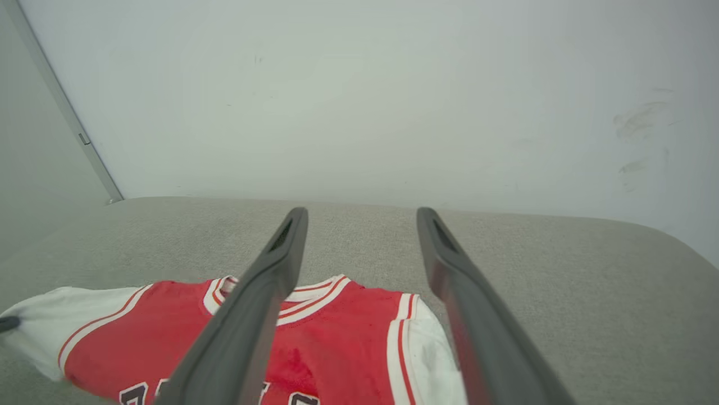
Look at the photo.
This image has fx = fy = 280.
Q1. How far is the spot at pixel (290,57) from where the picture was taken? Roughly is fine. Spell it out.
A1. five hundred sixty-five millimetres

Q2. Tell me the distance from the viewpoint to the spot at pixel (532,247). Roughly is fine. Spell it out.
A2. three hundred fifty-six millimetres

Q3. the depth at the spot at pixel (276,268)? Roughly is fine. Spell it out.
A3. eighty-one millimetres

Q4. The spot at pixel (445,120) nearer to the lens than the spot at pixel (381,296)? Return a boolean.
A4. false

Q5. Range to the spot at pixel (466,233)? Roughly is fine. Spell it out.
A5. three hundred ninety-three millimetres

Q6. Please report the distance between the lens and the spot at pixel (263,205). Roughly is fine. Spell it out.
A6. five hundred twenty-five millimetres

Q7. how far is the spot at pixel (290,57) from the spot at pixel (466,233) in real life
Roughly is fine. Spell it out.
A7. four hundred eighty-five millimetres

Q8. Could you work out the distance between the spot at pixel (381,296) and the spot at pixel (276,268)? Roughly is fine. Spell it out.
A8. two hundred twenty-eight millimetres

